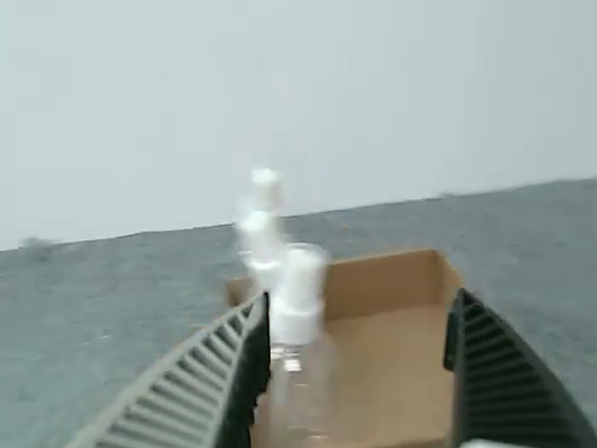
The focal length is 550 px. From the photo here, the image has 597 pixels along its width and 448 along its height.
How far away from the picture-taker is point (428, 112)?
0.56m

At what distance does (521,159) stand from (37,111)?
504mm

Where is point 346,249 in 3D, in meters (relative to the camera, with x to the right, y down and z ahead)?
(0.047, 0.025, 0.536)

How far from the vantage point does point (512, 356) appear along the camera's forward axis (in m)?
0.10

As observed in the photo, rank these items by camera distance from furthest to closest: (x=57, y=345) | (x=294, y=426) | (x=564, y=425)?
(x=57, y=345)
(x=294, y=426)
(x=564, y=425)

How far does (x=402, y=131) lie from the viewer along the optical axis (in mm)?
575

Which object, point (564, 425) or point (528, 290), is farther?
point (528, 290)

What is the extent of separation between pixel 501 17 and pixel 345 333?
0.34 meters

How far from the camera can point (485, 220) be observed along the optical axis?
0.54 meters

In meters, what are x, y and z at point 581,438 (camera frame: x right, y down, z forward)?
(0.042, 0.031, 0.079)

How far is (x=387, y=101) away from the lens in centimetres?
55.4

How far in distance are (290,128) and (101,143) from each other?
0.626ft

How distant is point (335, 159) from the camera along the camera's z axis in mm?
588

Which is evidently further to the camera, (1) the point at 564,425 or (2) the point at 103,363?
(2) the point at 103,363

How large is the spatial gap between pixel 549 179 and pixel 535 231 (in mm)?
129

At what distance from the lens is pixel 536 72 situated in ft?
1.79

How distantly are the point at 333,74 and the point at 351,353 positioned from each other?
0.27 meters

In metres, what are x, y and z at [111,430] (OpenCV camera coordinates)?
(-0.029, 0.032, 0.088)

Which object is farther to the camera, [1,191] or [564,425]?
[1,191]

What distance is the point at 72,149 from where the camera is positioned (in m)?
0.56

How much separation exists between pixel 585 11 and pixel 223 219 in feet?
1.40

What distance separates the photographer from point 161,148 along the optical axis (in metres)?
0.57

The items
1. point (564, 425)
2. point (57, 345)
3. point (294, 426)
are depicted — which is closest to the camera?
point (564, 425)
